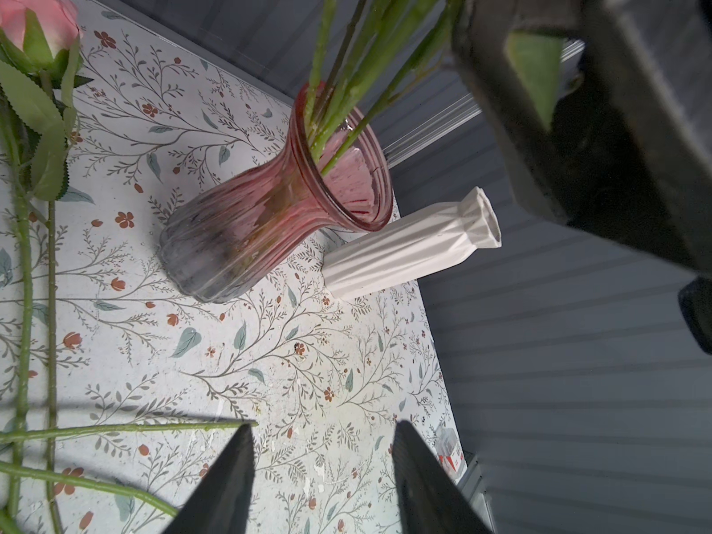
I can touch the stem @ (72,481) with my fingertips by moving 178 mm left, 136 mm down and 68 mm forward.
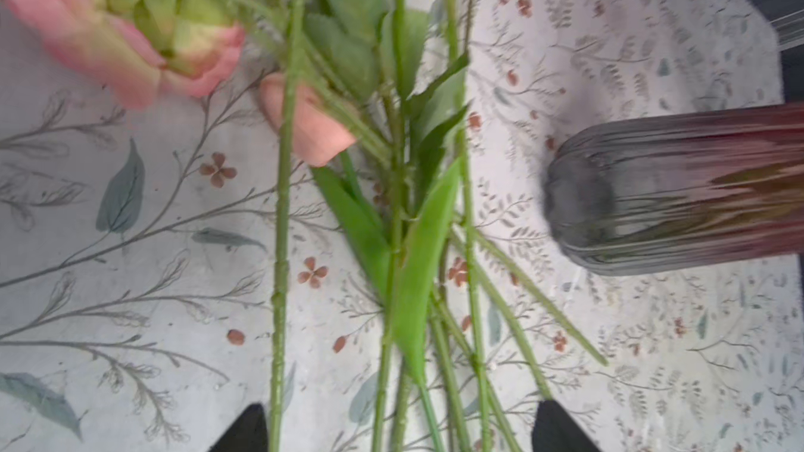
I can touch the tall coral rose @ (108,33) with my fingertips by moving 93 mm left, 74 mm up and 78 mm forward.
